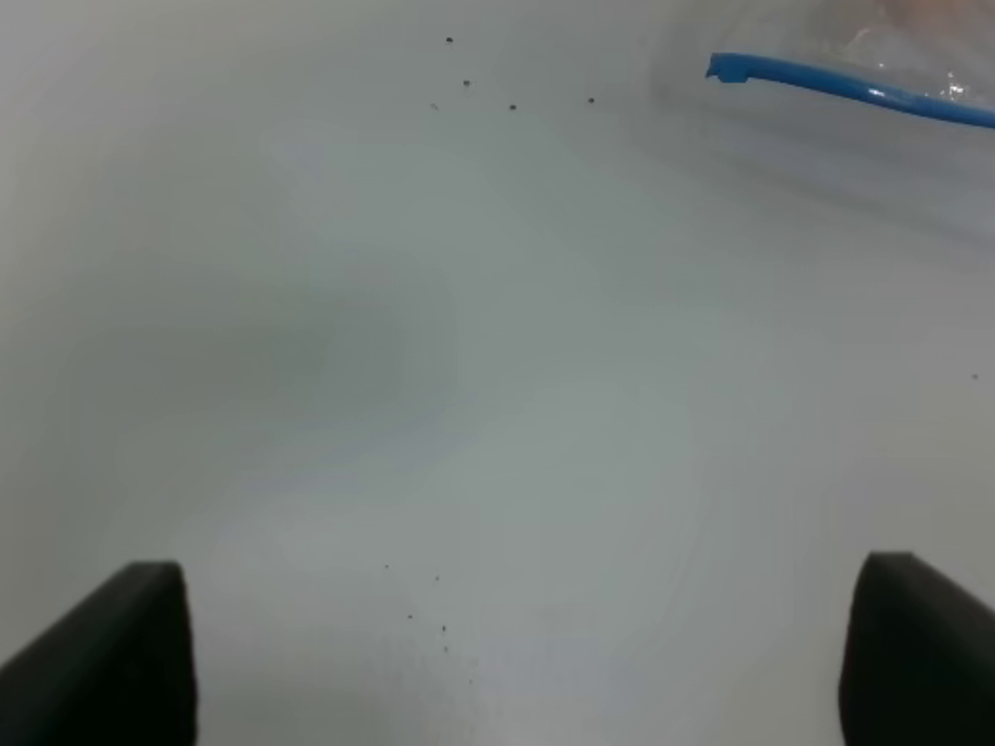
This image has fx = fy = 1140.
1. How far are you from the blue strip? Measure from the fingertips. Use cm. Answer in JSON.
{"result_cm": 43}
